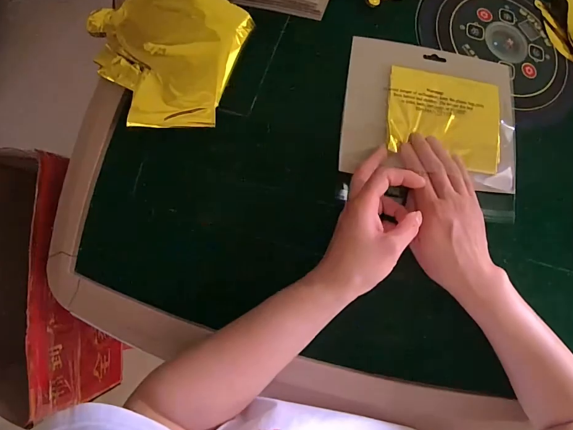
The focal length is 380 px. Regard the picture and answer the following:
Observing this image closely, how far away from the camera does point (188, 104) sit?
0.37 meters

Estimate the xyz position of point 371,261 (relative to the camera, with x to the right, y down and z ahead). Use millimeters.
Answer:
(67, 37, 292)

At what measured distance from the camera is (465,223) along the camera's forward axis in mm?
326

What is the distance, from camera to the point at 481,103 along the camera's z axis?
0.37 m

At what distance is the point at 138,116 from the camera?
365 mm

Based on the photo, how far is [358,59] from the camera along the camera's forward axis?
391 mm

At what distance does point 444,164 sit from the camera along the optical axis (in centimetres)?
34.7

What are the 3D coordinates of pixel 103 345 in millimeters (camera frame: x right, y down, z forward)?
(-340, 231, 602)

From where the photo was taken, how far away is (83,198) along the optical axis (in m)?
0.39

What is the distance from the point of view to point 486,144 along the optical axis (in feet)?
1.19

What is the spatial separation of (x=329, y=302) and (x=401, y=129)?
196mm

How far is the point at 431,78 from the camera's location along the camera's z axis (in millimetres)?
377

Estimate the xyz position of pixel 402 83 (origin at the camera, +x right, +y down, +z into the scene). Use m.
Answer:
(0.121, -0.144, 0.380)
